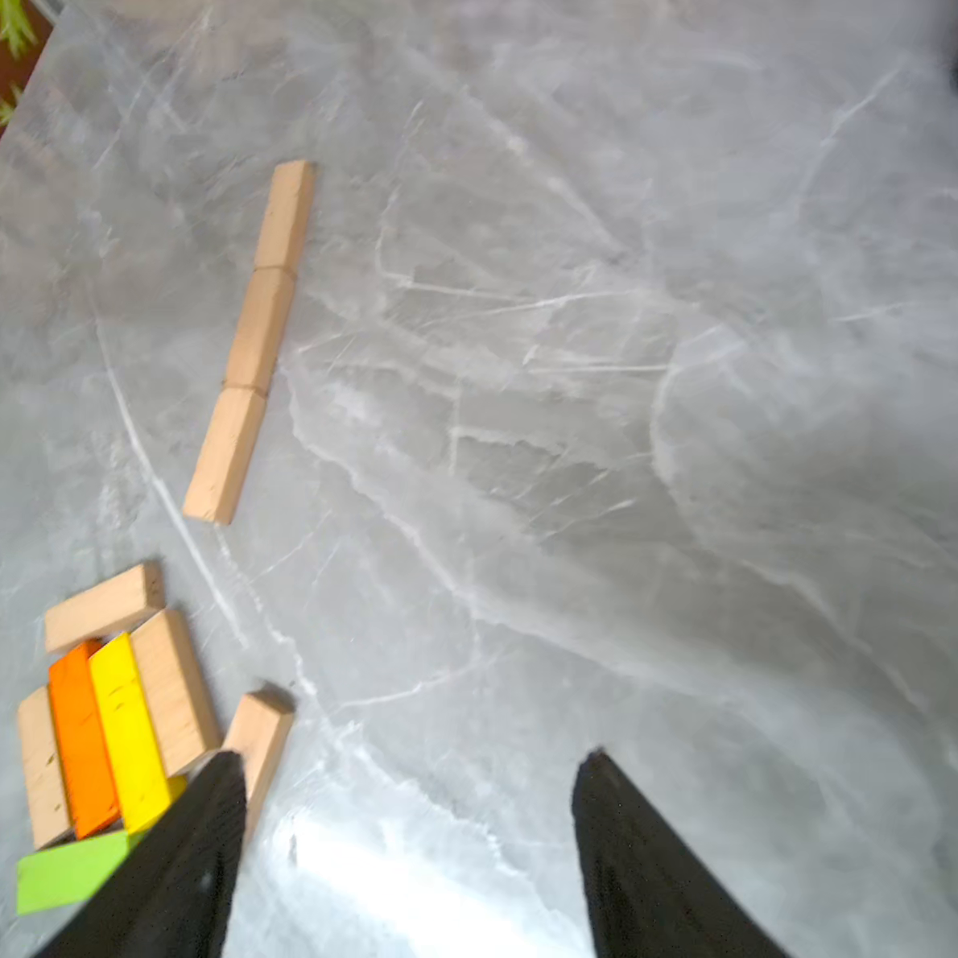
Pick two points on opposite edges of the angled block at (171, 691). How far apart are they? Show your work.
Actual size ~ 3.1 cm
Endpoints: (146, 698), (204, 683)
Size in pixels = sqrt((204 - 146)**2 + (698 - 683)**2) = 60 px
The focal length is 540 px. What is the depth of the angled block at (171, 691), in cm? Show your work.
Distance from the camera = focal length * actual size / size in pixels = 540 * 3.1 / 60 = 27.9 cm
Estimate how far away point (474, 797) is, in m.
0.232
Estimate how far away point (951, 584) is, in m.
0.196
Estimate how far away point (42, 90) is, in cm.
54.5
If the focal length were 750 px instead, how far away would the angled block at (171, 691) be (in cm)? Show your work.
Distance from the camera = focal length * actual size / size in pixels = 750 * 3.1 / 60 = 38.8 cm
